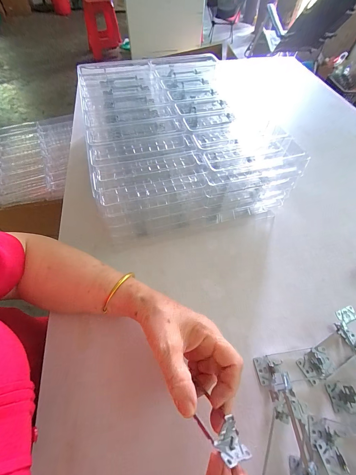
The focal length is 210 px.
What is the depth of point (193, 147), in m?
0.401
